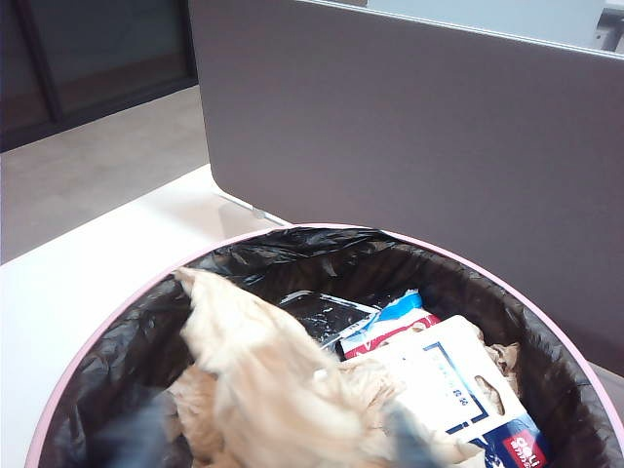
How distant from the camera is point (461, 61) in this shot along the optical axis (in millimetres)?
416

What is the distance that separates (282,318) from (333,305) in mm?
55

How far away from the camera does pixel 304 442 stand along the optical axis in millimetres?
161

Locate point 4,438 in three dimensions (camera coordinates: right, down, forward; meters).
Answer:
(-0.312, 0.205, 0.439)

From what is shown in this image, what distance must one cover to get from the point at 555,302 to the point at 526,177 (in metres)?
0.149

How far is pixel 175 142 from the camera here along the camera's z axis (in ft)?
8.599

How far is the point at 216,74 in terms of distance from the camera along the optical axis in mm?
624

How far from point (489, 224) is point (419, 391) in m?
0.316

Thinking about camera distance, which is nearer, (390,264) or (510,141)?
(390,264)

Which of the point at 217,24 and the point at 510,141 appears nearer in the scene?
the point at 510,141

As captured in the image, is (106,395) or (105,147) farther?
(105,147)

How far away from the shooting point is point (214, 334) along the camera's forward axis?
19.8cm

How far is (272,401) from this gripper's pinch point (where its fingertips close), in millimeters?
78

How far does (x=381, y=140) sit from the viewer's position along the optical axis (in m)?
0.513

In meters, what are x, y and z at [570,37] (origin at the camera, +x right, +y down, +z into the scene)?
(1.059, -0.816, 1.859)

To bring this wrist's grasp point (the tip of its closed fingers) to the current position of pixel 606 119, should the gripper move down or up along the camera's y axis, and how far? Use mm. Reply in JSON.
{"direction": "up", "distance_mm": 131}

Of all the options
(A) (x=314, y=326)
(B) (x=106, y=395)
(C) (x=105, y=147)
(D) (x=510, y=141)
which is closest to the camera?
(B) (x=106, y=395)

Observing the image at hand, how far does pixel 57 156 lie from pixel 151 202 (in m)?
2.045

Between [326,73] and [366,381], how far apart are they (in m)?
0.395

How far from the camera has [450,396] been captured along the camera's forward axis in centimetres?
21.3

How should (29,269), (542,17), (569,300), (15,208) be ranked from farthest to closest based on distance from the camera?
(15,208) → (542,17) → (29,269) → (569,300)

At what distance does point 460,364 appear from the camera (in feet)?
0.736

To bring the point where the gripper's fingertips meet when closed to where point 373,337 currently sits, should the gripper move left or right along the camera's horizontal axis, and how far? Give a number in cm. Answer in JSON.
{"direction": "right", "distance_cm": 3.9}

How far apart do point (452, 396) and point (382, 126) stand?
351 mm

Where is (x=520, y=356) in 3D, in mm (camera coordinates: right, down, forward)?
(105, 64, 231)

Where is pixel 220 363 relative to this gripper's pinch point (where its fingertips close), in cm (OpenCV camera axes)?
(-3.2, 1.8, 9.1)

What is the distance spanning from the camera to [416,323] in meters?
0.252
